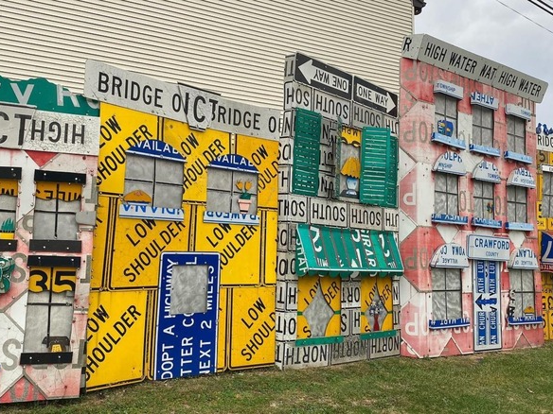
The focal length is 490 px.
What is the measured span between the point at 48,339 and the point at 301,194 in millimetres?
5692

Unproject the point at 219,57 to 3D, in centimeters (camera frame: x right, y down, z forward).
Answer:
(-209, -546, 1766)

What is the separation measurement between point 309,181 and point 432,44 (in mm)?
5445

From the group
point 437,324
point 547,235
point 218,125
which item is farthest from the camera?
point 547,235

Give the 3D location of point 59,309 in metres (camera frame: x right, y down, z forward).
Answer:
(-3.32, 1.57, 7.29)

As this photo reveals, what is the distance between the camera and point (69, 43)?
15046mm

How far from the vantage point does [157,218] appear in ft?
28.4

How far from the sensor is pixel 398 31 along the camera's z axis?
72.5ft

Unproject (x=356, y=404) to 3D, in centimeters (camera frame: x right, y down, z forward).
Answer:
(139, 344, 858)

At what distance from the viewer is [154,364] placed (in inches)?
334

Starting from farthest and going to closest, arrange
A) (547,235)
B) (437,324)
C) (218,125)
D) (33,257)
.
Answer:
(547,235), (437,324), (218,125), (33,257)

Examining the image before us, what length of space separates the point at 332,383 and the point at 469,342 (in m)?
5.37

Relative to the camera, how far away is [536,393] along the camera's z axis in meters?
10.2

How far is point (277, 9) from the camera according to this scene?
19055 millimetres

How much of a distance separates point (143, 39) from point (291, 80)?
318 inches

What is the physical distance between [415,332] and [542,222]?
6.89m

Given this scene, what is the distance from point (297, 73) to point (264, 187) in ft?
8.42

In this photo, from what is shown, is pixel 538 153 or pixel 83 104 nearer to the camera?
pixel 83 104

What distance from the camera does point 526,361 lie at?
12630 millimetres

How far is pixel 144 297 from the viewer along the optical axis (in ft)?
27.8

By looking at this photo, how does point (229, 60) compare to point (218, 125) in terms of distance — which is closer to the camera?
point (218, 125)

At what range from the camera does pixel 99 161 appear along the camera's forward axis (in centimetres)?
801

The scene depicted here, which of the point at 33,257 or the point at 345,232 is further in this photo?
the point at 345,232
